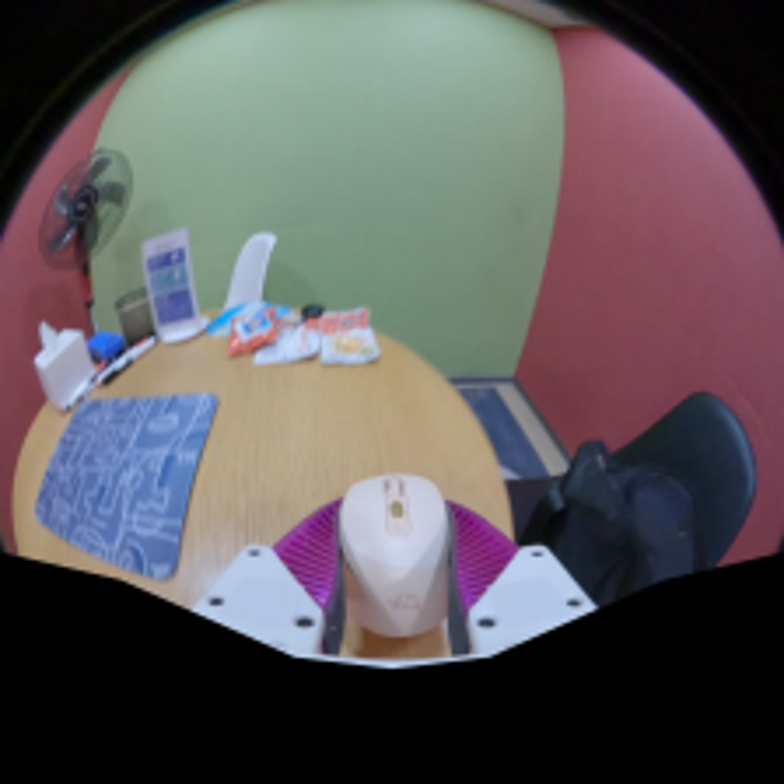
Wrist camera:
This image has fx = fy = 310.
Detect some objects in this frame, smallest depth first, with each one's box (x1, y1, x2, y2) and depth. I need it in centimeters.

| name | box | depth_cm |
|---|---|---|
| sign stand | [140, 228, 206, 343] | 43.9 |
| red snack packet | [228, 304, 280, 357] | 44.1 |
| white chair | [224, 234, 276, 312] | 84.0 |

